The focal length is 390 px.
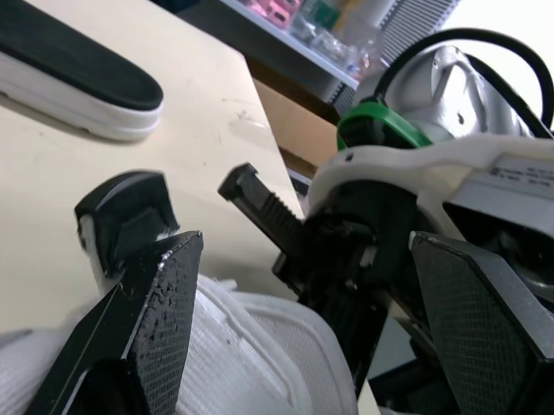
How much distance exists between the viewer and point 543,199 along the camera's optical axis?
0.335 feet

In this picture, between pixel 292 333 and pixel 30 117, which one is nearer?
pixel 292 333

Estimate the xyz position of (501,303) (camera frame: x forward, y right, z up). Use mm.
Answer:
(66, 38, -16)

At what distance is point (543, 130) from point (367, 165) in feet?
0.393

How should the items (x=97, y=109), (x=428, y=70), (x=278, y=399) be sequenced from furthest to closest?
(x=97, y=109) > (x=428, y=70) > (x=278, y=399)

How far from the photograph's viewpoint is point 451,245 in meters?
0.086

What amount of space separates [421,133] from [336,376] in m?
0.105

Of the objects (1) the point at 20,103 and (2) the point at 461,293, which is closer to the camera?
(2) the point at 461,293

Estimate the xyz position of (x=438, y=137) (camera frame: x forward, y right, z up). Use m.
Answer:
(0.169, 0.070, 0.031)

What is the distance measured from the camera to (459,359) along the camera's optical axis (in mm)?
78

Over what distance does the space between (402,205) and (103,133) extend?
0.615 ft

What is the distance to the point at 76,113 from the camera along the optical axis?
0.745 feet

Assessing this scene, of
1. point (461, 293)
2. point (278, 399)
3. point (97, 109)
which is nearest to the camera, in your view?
point (461, 293)

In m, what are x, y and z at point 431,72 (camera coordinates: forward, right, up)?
(0.181, 0.072, 0.063)

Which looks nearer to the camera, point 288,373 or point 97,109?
point 288,373

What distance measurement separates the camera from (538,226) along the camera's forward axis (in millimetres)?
98

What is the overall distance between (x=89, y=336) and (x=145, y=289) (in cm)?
1.1

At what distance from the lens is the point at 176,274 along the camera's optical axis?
0.081 m

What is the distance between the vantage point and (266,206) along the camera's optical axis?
0.537ft

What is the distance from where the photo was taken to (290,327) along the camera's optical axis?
128mm

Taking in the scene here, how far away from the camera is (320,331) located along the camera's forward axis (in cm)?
12.9

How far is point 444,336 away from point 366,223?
6.8 centimetres

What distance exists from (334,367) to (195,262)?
0.200ft
